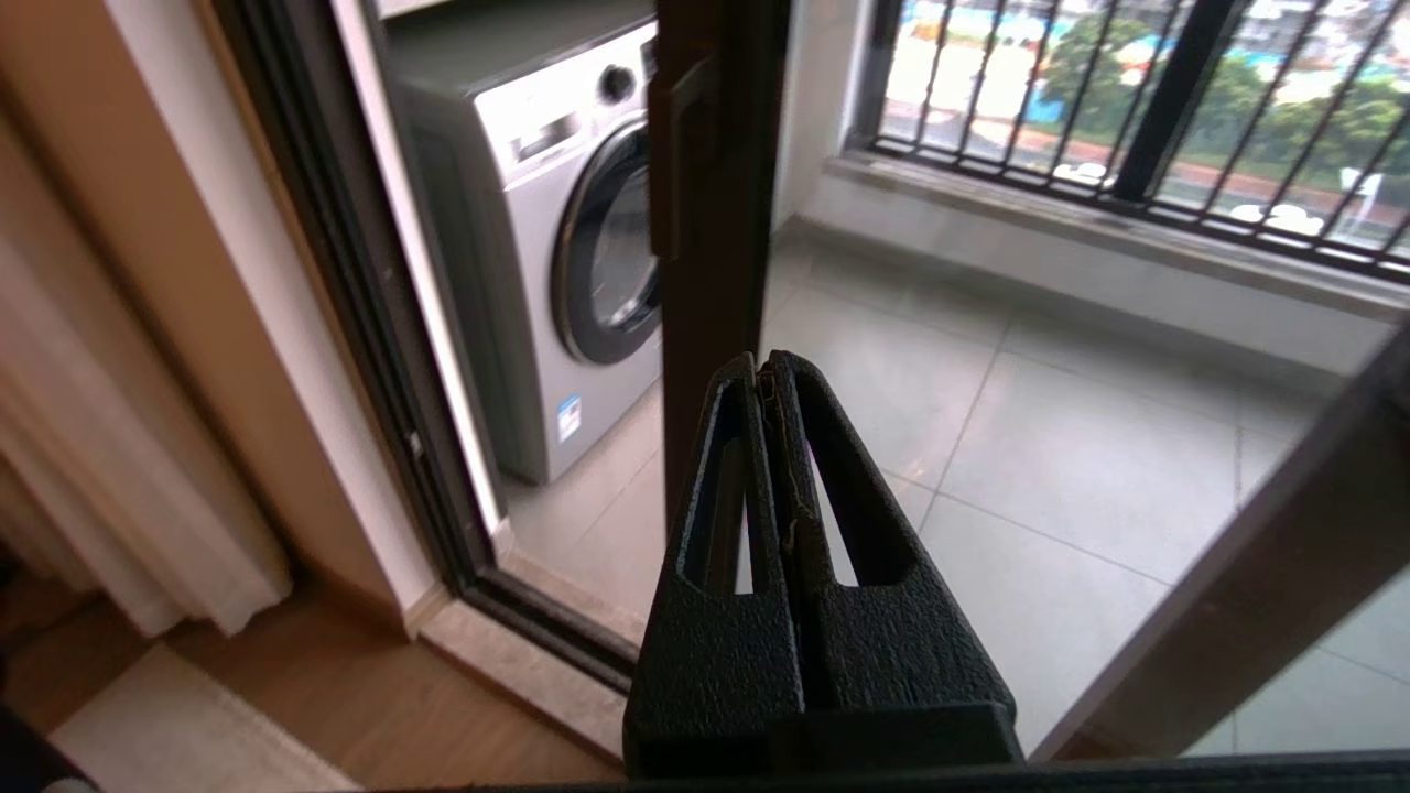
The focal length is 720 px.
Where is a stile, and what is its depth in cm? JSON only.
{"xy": [715, 243], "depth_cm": 55.7}
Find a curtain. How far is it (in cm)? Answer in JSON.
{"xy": [109, 462], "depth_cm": 103.3}
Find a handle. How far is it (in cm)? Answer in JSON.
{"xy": [673, 164], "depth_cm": 50.6}
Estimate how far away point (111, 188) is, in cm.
83.5
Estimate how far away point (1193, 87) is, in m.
1.810
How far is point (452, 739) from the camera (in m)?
1.163
